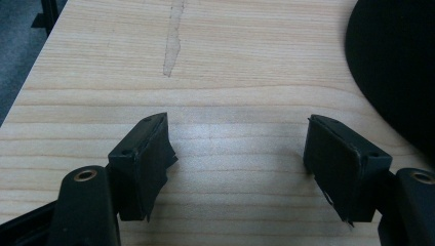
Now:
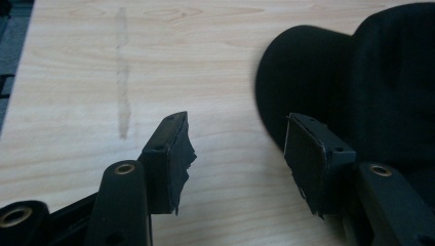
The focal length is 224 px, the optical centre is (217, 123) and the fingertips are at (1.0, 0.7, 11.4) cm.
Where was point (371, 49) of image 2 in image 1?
out of view
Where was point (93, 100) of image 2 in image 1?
[140, 32]
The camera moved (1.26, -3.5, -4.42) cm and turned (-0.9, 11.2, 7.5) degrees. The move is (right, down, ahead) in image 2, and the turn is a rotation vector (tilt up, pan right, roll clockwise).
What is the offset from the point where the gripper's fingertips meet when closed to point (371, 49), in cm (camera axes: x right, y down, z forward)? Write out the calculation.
Same point in image 1: out of view, so can't triangulate
Depth by eye ~ 15.5 cm
Right of the camera ~ 10.8 cm
Down from the camera ~ -5.2 cm
Offset = (right, down, depth) - fingertips = (10.8, -5.2, 15.5) - (1.0, 0.7, 11.4) = (9.8, -5.9, 4.1) cm
Between the fingers? no
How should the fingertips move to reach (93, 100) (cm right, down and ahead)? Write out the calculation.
Same point in image 1: (140, 32)
Lens distortion: small
Without the rotation = (140, 32) rotated by (0.9, -11.2, -7.5) degrees = (73, 34)
Shift in y = 34 - 100 = -66 px
Pixels from centre = 34 - 123 = -89 px
Depth = (focal length * move down - pixels from centre * move ahead) / shift = (224 * (-3.5) - (-89) * (-4.42)) / (-66) = (-784 - 393.38) / (-66) = -1177.38 / (-66) = 17.8 cm
Right of the camera = (x - centre x) * depth / focal length = (93 - 217) * 17.8 / 224 = -9.9 cm
Down from the camera = (y - centre y) * depth / focal length = (100 - 123) * 17.8 / 224 = -1.8 cm
Offset = (right, down, depth) - fingertips = (-9.9, -1.8, 17.8) - (1.0, 0.7, 11.4) = (-10.9, -2.5, 6.4) cm
Between the fingers? no
